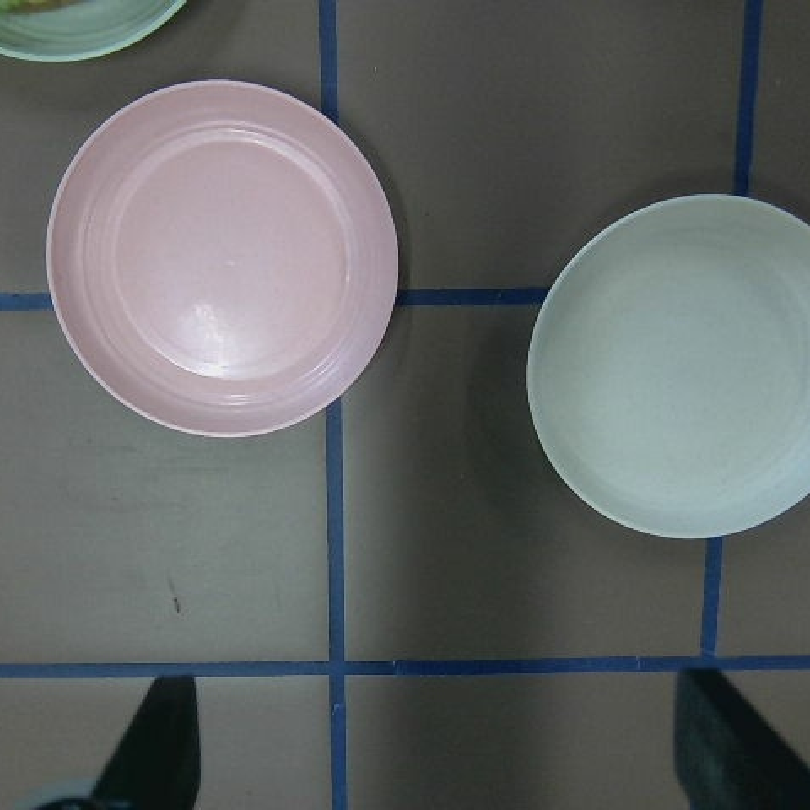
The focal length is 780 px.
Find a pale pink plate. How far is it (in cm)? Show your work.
Pixel: (221, 235)
Opposite edges: (221, 81), (221, 434)
Size in pixels = 434 - 81 = 353 px
Real size ≈ 20.1 cm
Depth = focal length × real size / size in pixels = 780 × 20.1 / 353 = 44.4 cm
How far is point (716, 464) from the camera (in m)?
0.484
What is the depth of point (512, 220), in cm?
46.8
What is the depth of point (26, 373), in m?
0.484
